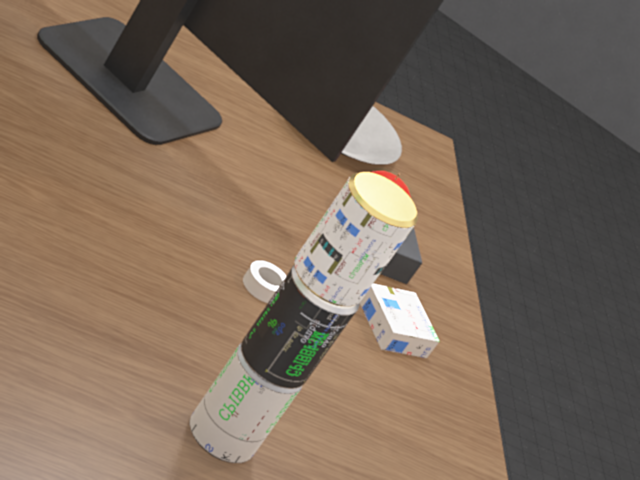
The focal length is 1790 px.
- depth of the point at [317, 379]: 2.0 m
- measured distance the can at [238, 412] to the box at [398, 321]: 0.4 m
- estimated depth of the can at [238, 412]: 1.7 m
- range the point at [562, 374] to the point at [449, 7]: 1.6 m
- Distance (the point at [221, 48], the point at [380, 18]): 0.2 m
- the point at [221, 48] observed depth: 2.2 m
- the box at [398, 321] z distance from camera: 2.1 m
